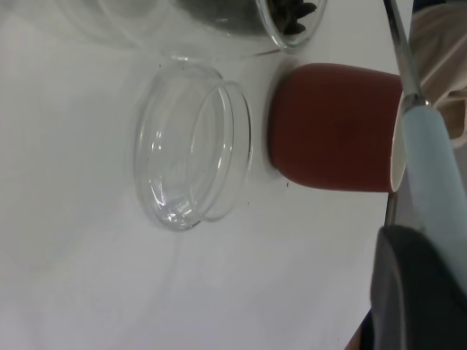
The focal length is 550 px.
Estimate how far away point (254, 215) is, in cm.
40.0
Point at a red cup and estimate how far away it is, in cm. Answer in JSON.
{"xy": [336, 134], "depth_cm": 36.1}
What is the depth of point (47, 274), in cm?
22.1
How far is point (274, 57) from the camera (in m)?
0.391
